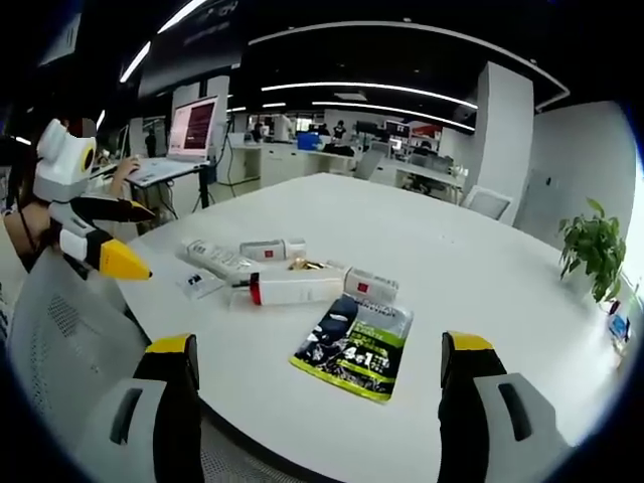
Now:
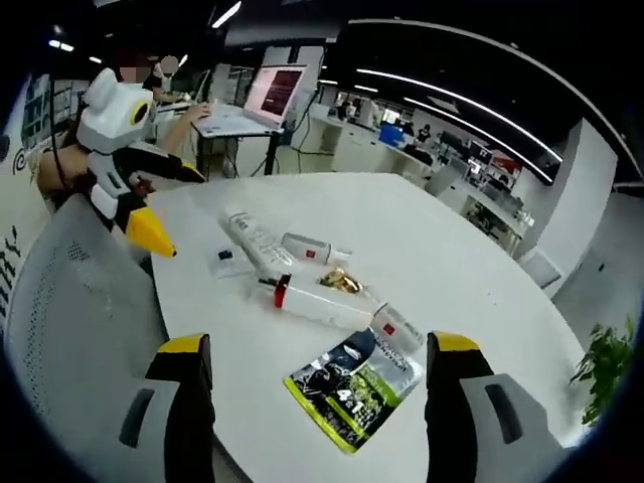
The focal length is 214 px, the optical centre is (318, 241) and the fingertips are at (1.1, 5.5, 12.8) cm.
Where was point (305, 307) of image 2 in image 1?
[281, 294]
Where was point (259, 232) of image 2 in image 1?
[217, 251]
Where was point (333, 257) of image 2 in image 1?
[290, 250]
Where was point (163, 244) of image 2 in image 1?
[138, 267]
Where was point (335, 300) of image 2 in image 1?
[304, 278]
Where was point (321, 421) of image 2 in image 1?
[341, 382]
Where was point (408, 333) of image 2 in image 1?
[381, 284]
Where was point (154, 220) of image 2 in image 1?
[125, 249]
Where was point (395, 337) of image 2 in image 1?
[372, 293]
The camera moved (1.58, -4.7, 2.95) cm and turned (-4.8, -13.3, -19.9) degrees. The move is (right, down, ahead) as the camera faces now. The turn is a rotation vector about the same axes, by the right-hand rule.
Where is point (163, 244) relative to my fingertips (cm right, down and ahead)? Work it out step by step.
Same point in image 1: (138, 267)
Lens distortion: too large to triangulate
Depth ≈ 13.5 cm
Right of the camera ≈ -12.1 cm
Down from the camera ≈ 0.2 cm
Offset = (right, down, depth) - fingertips = (-12.1, 0.2, 13.5) - (1.1, 5.5, 12.8) = (-13.2, -5.3, 0.7) cm
If I closed now, would that point be between the fingertips? no
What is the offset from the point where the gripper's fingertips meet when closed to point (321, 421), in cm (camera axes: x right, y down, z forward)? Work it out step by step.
Same point in image 1: (341, 382)
Lens distortion: too large to triangulate
Depth ≈ 16.5 cm
Right of the camera ≈ 0.3 cm
Down from the camera ≈ 18.8 cm
Offset = (right, down, depth) - fingertips = (0.3, 18.8, 16.5) - (1.1, 5.5, 12.8) = (-0.8, 13.3, 3.7) cm
If I closed now, would that point be between the fingertips? no
